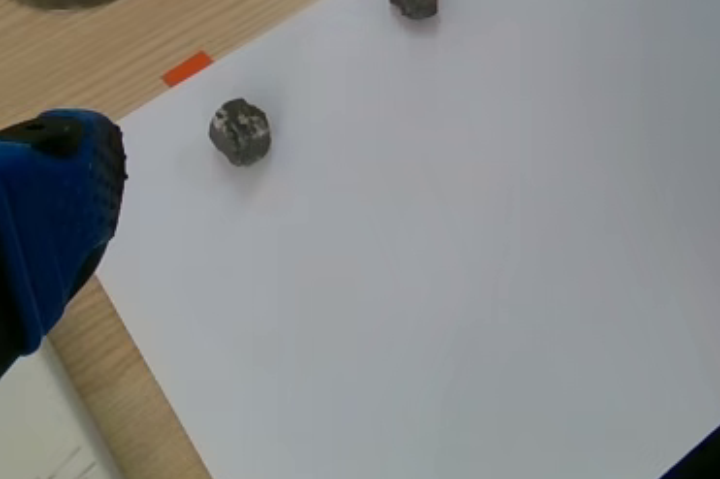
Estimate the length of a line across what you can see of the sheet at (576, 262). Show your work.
Actual span: about 17.5 cm
Opposite edges: (433, 22), (688, 448)
Apparent span = sqrt((688 - 433)^2 + (448 - 22)^2) = 496 px
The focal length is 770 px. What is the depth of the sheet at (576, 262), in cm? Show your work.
Depth = focal length * actual span / apparent span = 770 * 17.5 / 496 = 27.2 cm
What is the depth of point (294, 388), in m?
0.244
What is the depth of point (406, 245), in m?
0.265
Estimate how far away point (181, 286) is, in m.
0.261
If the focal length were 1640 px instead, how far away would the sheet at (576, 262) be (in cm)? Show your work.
Depth = focal length * actual span / apparent span = 1640 * 17.5 / 496 = 57.9 cm
